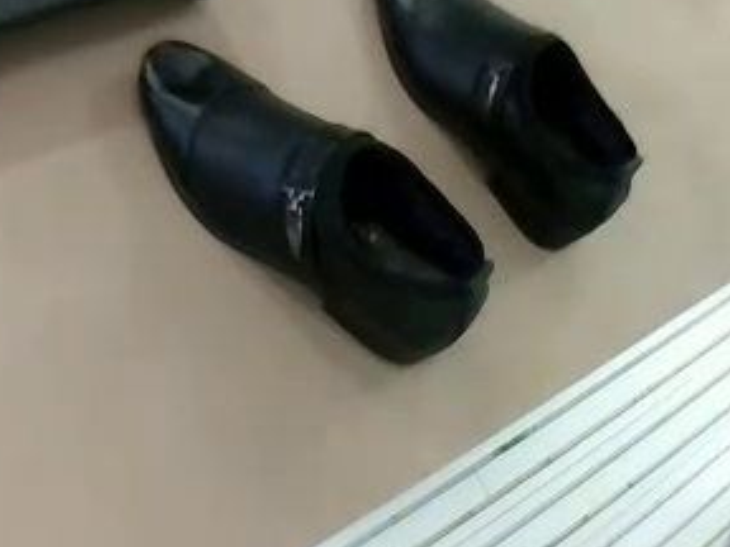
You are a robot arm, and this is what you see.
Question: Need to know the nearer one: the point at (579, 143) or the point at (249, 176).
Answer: The point at (249, 176)

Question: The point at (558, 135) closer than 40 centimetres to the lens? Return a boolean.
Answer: False

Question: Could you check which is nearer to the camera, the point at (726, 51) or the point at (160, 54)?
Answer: The point at (160, 54)

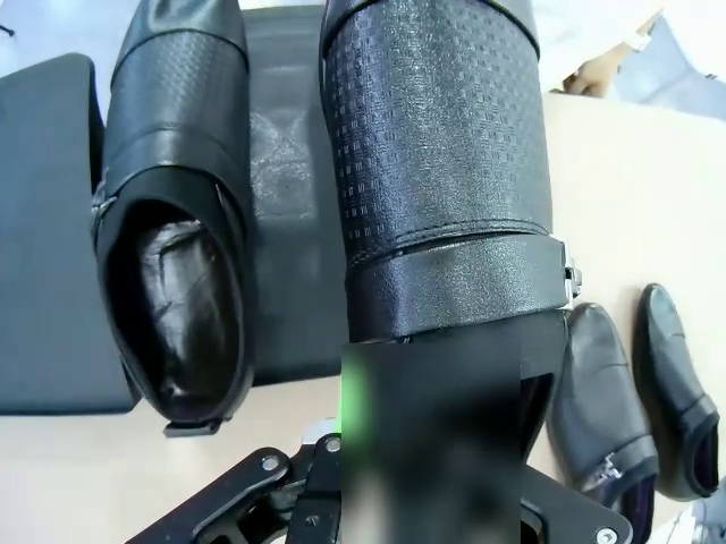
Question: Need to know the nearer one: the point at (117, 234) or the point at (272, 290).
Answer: The point at (117, 234)

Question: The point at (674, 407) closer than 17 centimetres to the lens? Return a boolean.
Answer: False

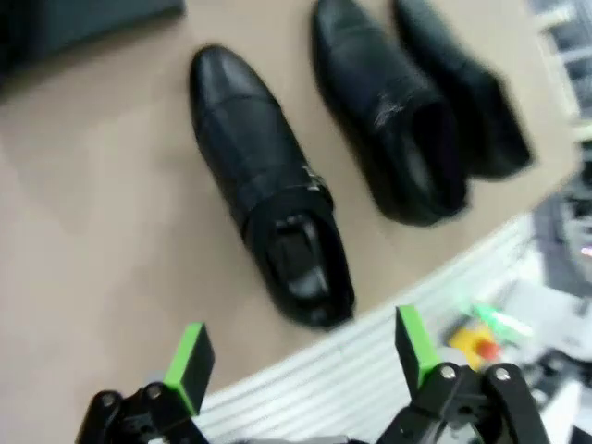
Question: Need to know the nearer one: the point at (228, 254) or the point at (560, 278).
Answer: The point at (228, 254)

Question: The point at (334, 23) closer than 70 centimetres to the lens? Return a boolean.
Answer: True

